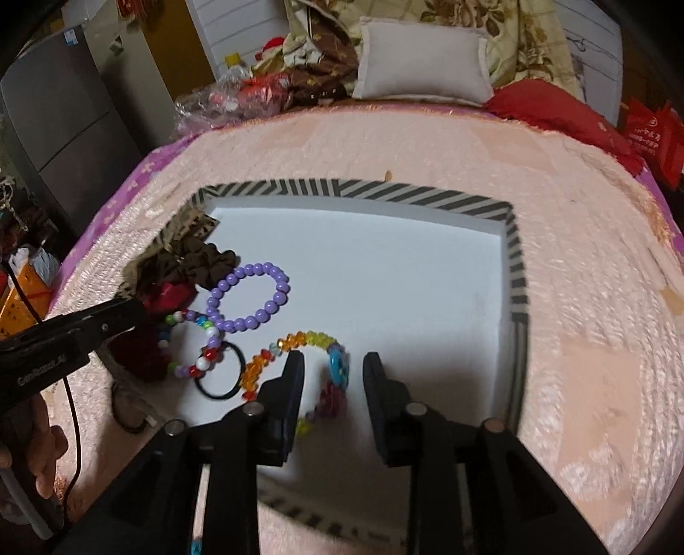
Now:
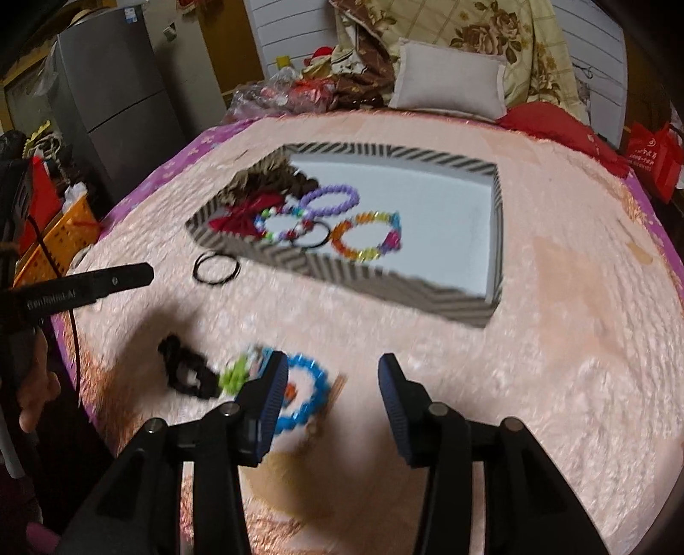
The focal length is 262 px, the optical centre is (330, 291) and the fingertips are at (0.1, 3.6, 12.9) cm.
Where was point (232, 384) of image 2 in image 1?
out of view
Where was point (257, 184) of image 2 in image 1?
[157, 272]
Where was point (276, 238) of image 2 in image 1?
[179, 375]
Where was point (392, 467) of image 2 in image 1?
out of view
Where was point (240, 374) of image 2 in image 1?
out of view
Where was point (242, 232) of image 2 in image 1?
[141, 361]
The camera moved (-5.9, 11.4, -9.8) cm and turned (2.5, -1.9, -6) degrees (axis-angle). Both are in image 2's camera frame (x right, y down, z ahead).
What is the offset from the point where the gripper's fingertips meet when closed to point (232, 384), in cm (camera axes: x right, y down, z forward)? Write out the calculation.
Same point in image 1: out of view, so can't triangulate
Depth by eye: about 16.9 cm
Right of the camera: about -6.9 cm
Down from the camera: about 6.6 cm
From the fingertips = (right, down, depth) - fingertips = (-6.9, 6.6, 16.9) - (0.1, 3.6, 12.9) = (-7.0, 3.0, 4.0) cm
Between the fingers? no
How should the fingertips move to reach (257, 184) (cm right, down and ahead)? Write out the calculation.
Same point in image 1: (157, 272)
Lens distortion: too large to triangulate
Depth by eye: about 31.0 cm
Right of the camera: about -9.4 cm
Down from the camera: about -13.9 cm
From the fingertips = (right, down, depth) - fingertips = (-9.4, -13.9, 31.0) - (0.1, 3.6, 12.9) = (-9.5, -17.5, 18.1) cm
Between the fingers? no
